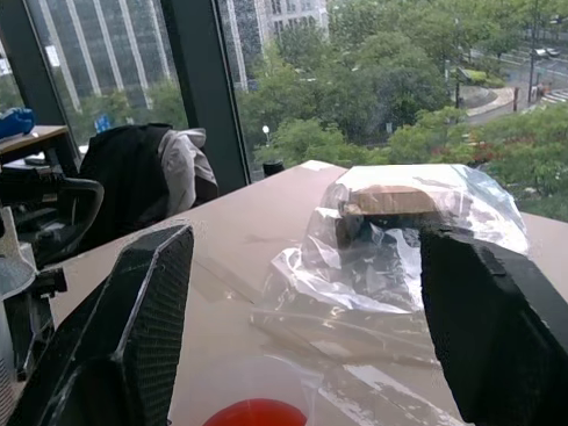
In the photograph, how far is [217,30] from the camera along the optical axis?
4.405 feet

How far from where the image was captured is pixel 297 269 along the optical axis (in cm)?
49.7

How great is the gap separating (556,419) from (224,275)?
0.532 m

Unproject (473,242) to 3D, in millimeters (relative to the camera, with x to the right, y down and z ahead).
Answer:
(34, 5, 84)

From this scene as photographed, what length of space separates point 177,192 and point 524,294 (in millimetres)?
1049

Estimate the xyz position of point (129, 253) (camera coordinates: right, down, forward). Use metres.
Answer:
(-0.026, 0.007, 0.077)

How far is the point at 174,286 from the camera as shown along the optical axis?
0.083 m

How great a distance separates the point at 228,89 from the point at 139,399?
1.411 m

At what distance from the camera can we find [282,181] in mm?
861

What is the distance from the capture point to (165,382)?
0.241 ft

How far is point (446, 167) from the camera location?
0.583 m

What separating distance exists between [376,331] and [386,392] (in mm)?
55

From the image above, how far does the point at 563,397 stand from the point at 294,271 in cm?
43.5

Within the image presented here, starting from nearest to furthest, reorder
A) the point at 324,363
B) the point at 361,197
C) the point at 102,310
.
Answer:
the point at 102,310 < the point at 324,363 < the point at 361,197

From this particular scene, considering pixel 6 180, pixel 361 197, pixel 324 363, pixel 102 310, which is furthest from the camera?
pixel 361 197

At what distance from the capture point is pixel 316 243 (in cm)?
52.4

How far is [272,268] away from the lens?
1.668ft

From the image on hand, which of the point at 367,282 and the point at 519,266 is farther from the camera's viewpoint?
the point at 367,282

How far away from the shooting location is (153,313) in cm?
7.1

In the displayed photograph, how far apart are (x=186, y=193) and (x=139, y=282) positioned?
1039 millimetres

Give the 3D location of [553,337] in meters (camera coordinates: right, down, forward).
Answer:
(0.036, 0.017, 0.064)

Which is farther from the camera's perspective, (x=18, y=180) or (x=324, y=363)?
(x=324, y=363)

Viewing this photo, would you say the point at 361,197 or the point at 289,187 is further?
the point at 289,187
